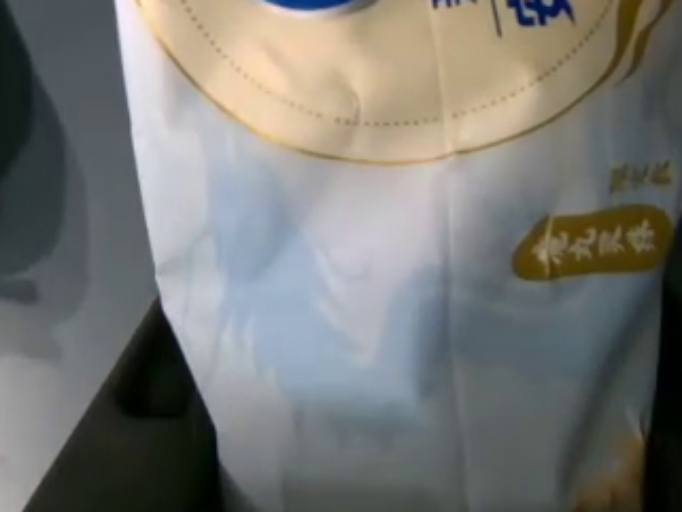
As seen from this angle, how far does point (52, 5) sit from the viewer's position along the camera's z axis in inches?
8.01

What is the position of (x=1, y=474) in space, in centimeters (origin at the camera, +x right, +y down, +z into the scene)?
(-8.7, 5.6, 18.3)

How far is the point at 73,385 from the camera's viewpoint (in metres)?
0.191

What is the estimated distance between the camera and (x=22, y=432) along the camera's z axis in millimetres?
186

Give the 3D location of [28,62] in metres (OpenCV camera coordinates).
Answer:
(-0.089, -0.055, 0.199)

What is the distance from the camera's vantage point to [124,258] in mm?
199

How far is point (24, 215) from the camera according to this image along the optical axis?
7.61 inches

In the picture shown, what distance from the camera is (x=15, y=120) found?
0.196m

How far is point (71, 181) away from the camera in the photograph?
19.8 cm

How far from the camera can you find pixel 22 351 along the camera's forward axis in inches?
7.41

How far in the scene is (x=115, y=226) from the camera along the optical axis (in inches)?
7.84
